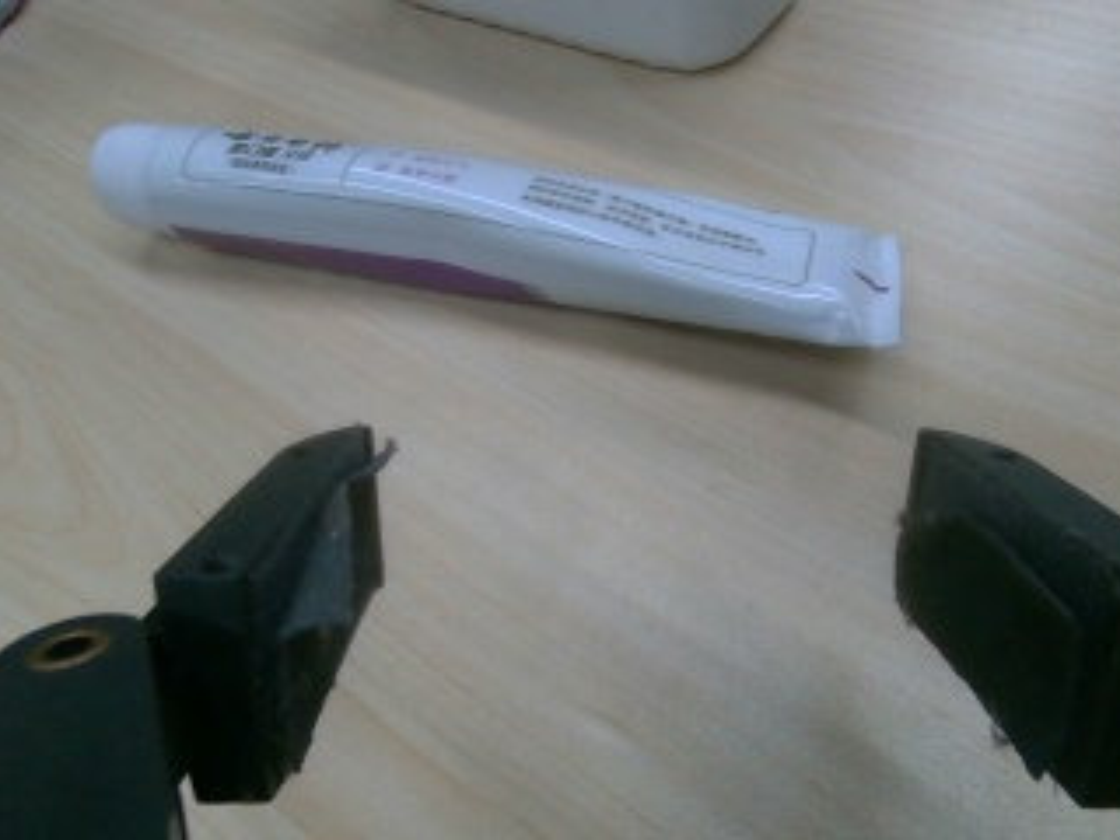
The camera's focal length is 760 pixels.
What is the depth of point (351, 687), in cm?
13.7
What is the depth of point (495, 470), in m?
0.16
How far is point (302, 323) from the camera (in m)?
0.19
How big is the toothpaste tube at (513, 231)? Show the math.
True size: about 19.8 cm
Opposite edges: (91, 172), (902, 287)
Apparent size = sqrt((902 - 91)^2 + (287 - 172)^2) = 819 px
